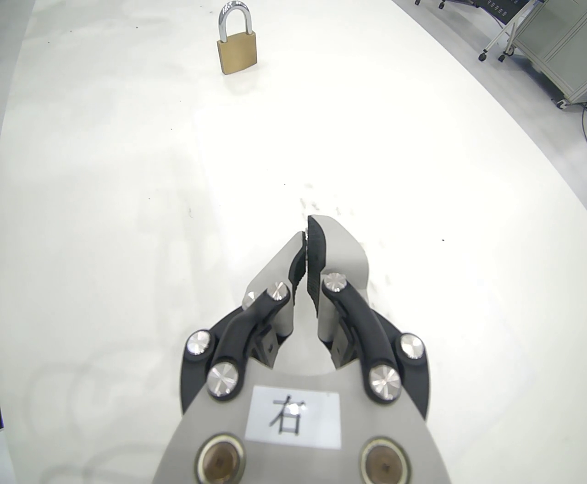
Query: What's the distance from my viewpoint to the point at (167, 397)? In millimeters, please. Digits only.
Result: 126
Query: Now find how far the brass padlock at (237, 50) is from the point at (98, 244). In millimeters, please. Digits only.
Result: 235
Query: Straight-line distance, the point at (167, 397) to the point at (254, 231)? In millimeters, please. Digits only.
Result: 122
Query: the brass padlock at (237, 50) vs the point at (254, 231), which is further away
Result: brass padlock at (237, 50)
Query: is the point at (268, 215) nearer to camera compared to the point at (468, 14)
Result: Yes
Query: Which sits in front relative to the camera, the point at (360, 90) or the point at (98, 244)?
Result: point at (98, 244)
